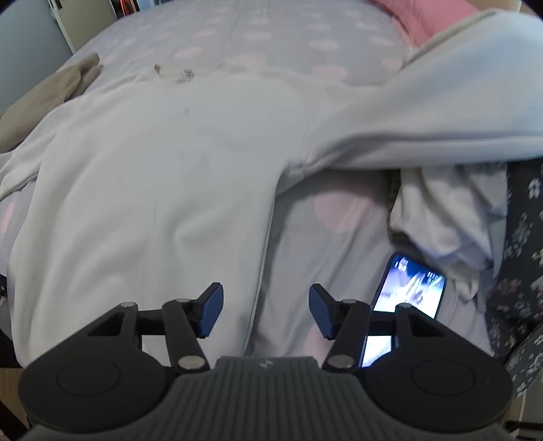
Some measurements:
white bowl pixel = No white bowl in view.
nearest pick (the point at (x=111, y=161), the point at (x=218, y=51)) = The point at (x=111, y=161).
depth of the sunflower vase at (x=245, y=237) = No sunflower vase visible.
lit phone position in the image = (x=407, y=292)
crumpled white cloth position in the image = (x=448, y=216)
